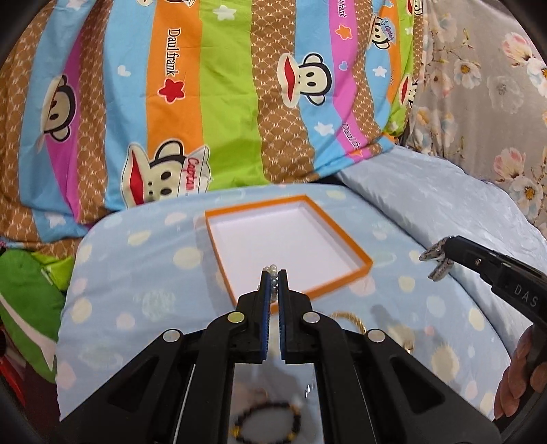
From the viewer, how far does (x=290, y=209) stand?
427mm

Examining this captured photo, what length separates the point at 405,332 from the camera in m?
0.220

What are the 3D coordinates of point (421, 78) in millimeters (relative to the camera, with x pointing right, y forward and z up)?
(774, 696, 747)

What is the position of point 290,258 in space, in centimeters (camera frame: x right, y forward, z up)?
(2.7, 32.8, -5.7)

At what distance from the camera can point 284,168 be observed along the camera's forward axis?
51.9 centimetres

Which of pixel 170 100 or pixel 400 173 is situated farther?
pixel 400 173

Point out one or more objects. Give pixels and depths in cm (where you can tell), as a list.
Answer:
- dark beaded bracelet (267,420)
- orange-rimmed tray (356,249): 31.9 cm
- pale blue dotted sheet (137,273): 25.9 cm
- gold chain (352,319)

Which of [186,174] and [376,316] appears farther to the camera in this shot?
[186,174]

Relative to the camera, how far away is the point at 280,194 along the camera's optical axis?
0.482 meters

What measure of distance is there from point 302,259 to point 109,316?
0.304 metres

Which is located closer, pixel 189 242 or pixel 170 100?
pixel 189 242

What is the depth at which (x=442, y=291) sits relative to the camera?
0.272 meters

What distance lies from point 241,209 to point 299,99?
0.404 metres

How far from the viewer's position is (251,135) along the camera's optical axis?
0.492 m

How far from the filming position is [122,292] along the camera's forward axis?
232mm

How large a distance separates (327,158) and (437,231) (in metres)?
0.355

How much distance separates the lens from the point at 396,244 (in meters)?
0.369

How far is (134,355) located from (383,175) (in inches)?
27.27
